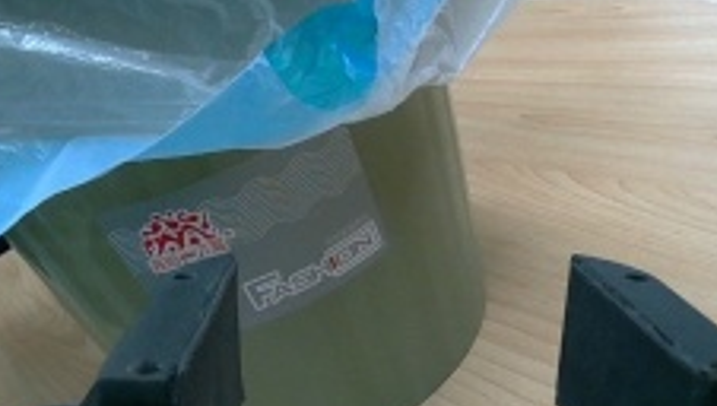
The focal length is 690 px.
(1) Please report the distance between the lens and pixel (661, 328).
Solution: 3.2 inches.
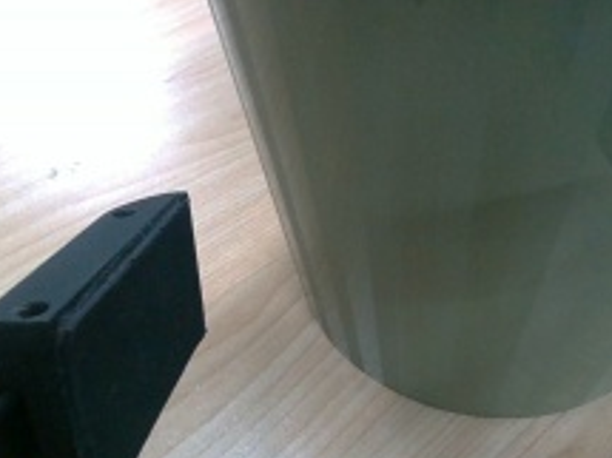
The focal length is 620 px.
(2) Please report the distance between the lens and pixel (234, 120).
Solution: 13.5 inches.
